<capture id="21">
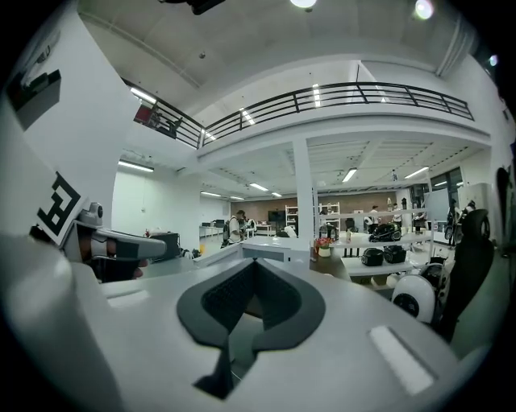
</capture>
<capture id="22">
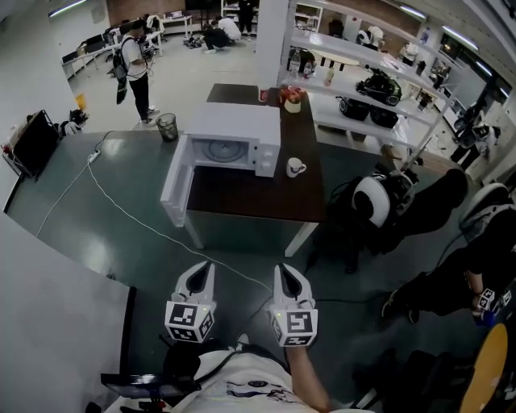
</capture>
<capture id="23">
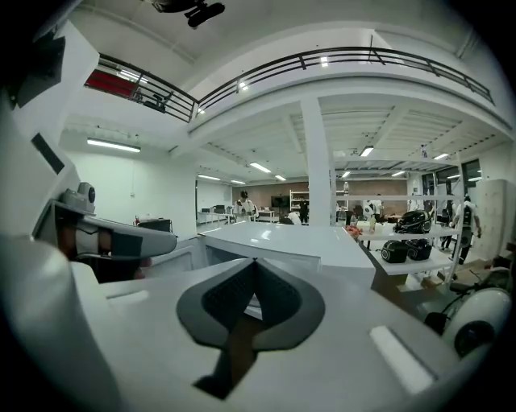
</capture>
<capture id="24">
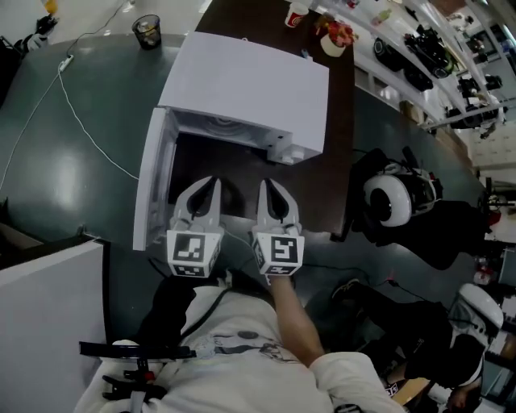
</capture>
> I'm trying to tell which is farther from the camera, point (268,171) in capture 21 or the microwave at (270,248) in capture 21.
point (268,171) in capture 21
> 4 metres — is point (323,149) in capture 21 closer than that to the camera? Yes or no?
yes
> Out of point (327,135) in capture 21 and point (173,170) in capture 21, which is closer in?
point (327,135) in capture 21
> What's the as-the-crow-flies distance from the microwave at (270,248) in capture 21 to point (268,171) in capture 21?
3.25 metres
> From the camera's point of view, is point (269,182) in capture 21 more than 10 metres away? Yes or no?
no
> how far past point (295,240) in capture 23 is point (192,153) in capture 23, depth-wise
2.94 metres
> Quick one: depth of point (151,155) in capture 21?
2.02 metres
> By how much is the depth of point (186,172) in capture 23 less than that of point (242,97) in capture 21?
0.62 metres
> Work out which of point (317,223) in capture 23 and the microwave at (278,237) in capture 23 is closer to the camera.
the microwave at (278,237) in capture 23
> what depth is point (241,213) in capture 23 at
2.66 metres
